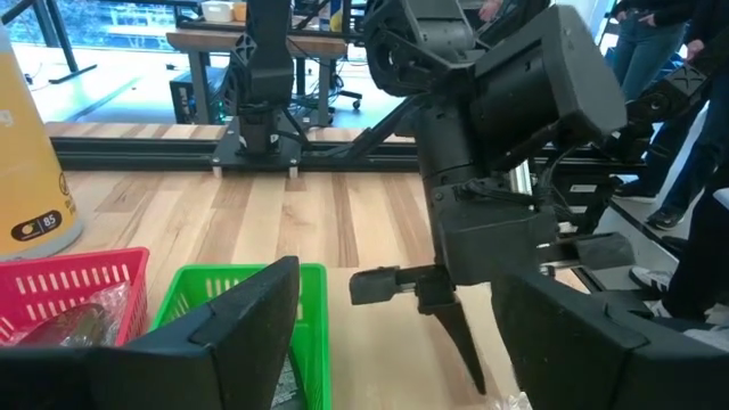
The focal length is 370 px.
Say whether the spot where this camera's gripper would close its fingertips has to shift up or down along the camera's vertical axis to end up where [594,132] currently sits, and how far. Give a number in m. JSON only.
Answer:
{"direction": "up", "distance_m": 0.059}

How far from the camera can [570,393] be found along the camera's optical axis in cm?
7.1

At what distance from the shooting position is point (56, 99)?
300.8cm

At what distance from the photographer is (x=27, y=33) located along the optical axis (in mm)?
3591

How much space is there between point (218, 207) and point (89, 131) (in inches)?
13.83

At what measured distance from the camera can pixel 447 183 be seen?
252 mm

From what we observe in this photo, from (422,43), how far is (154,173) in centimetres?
44.2

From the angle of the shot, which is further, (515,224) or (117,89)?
(117,89)

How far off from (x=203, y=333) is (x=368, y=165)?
1.689ft

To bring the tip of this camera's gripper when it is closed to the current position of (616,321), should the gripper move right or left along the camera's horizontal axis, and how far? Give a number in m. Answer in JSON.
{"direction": "right", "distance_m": 0.036}

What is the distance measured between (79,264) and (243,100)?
27.6 centimetres

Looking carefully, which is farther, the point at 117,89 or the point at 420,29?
the point at 117,89

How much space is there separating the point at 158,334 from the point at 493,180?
22.2 centimetres

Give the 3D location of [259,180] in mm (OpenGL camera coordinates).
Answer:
(-154, 41, -526)

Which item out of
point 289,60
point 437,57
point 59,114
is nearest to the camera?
point 437,57

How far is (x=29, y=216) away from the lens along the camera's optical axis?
33.8cm

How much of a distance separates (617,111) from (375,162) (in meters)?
0.381

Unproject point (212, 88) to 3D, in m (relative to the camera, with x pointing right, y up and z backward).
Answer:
(-0.767, 0.600, -1.822)

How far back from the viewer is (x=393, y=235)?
0.436 metres

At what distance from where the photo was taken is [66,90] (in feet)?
10.566

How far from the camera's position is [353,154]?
0.559 metres

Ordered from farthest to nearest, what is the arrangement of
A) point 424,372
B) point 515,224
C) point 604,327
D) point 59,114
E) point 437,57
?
point 59,114 > point 424,372 > point 437,57 > point 515,224 > point 604,327

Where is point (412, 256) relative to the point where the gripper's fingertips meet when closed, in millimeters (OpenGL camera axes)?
(40, -33, -293)

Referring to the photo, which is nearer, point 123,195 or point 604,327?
point 604,327

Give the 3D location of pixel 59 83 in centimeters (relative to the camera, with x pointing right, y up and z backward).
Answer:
(-283.5, 115.7, -336.5)

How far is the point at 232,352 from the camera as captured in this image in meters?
0.063

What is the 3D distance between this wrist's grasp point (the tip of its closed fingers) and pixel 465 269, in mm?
101
